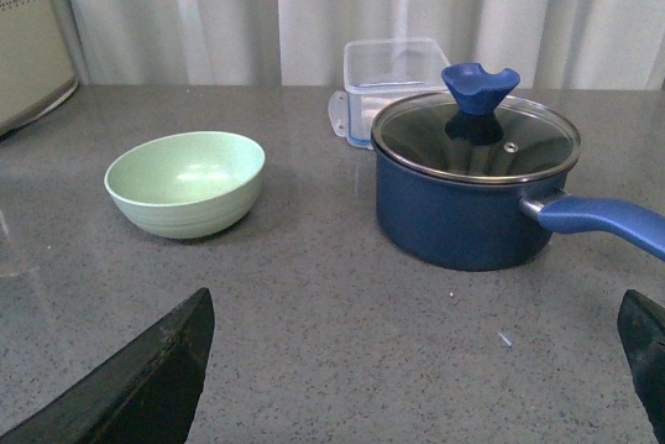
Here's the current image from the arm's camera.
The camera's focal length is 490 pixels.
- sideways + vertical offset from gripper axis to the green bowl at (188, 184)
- left 18.5 cm and down 16.8 cm
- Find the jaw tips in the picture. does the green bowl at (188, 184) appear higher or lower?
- higher
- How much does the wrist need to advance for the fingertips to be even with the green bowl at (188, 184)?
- 34.8 cm
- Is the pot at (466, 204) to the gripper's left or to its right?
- right
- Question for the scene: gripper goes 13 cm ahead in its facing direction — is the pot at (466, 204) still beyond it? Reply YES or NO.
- YES
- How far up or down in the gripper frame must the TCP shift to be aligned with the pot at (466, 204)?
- down 11.7 cm
